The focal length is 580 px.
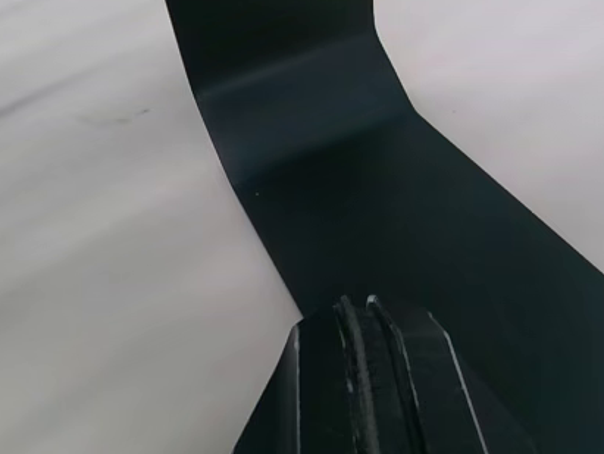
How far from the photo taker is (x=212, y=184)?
0.139m

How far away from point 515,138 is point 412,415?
93 mm

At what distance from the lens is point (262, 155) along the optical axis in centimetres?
13.7

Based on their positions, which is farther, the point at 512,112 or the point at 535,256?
the point at 512,112

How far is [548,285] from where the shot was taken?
0.106 m

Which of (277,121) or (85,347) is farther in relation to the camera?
(277,121)

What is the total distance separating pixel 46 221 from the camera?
0.448 feet

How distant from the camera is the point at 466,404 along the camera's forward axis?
0.212 feet

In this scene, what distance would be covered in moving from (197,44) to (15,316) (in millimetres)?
70

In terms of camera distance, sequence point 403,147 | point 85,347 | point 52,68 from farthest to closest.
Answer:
point 52,68, point 403,147, point 85,347

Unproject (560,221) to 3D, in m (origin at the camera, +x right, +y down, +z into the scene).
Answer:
(0.052, -0.001, 0.118)

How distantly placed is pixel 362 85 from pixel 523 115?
4.0 cm

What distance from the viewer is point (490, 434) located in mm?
62

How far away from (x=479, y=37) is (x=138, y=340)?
127mm

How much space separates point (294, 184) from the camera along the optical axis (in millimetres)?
130

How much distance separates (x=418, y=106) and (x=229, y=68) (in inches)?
1.91

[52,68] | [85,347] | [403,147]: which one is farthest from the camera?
[52,68]

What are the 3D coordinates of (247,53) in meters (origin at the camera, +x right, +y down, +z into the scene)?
(-0.012, -0.040, 0.136)

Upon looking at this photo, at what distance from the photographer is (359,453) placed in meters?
0.059

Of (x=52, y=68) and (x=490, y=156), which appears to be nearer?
(x=490, y=156)

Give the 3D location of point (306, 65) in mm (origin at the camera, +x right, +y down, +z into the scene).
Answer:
(1, -38, 141)

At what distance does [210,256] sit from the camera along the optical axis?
12.2cm

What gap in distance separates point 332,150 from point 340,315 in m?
0.063
